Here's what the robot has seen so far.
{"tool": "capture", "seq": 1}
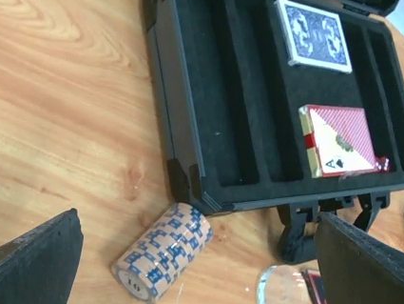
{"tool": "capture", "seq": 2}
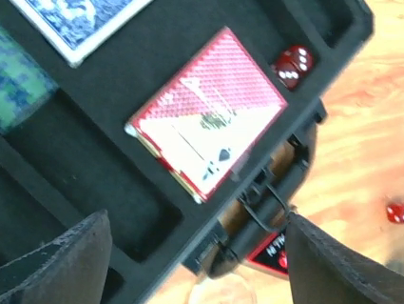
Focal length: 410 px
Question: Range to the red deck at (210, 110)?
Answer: About 25.5 centimetres

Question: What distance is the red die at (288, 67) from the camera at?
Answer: About 29.8 centimetres

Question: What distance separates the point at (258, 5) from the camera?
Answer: About 30.6 centimetres

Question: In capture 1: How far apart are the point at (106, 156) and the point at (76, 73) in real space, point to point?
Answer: About 6.9 centimetres

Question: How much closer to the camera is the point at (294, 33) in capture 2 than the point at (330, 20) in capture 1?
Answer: 12.9 centimetres

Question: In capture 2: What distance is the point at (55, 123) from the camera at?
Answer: About 24.4 centimetres

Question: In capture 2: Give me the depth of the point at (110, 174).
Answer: About 25.7 centimetres

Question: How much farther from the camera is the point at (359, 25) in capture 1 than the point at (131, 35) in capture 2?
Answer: 23.4 centimetres

